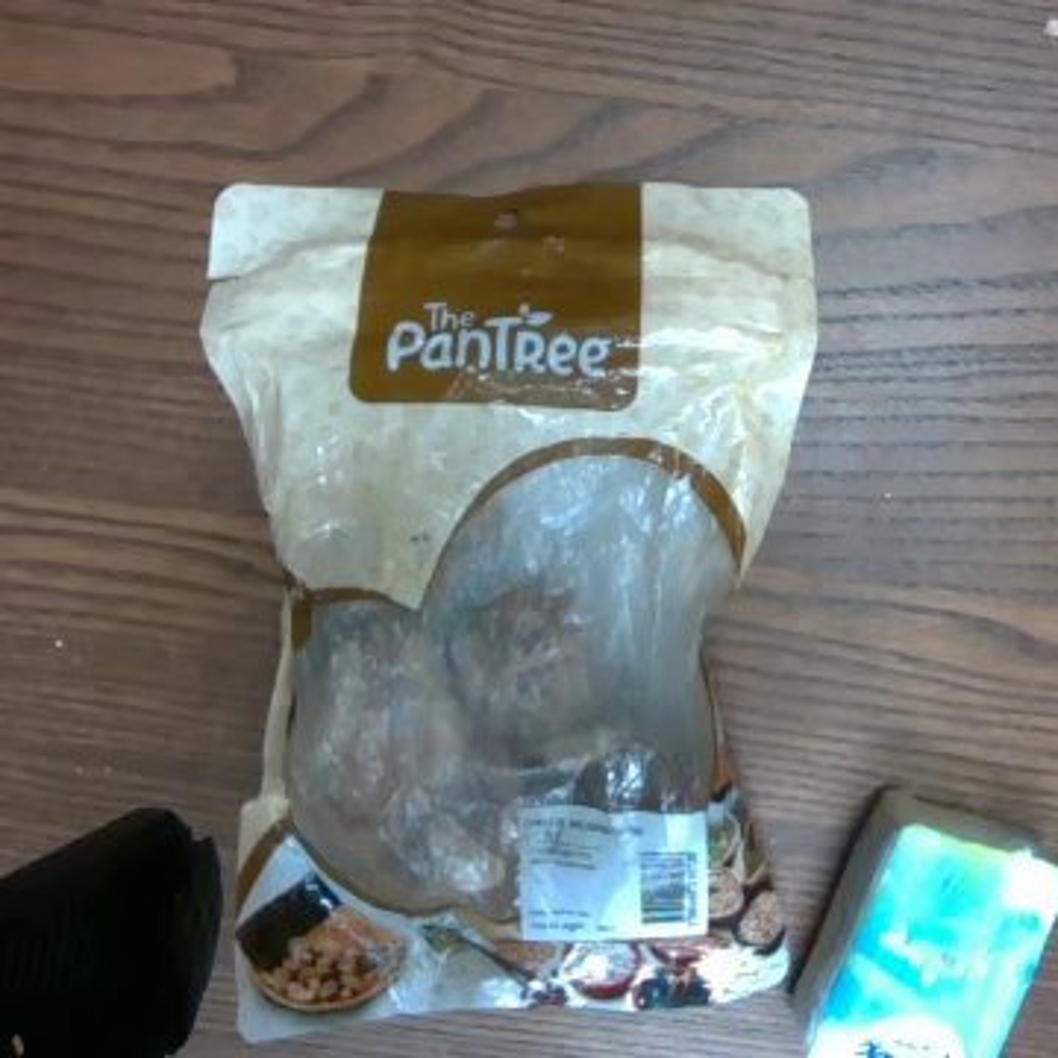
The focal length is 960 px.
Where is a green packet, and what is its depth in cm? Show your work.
Position in the image: (947, 897)
Endpoints: (829, 908), (1027, 990)
Span in pixels = √((1027 - 829)² + (990 - 908)²) = 214 px
True span ≈ 5.7 cm
Depth = focal length · true span / span in pixels = 960 · 5.7 / 214 = 25.6 cm
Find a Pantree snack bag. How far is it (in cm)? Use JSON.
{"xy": [512, 365], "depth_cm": 23.0}
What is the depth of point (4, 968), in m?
0.07
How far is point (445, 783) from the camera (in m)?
0.24
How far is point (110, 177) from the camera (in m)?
0.25
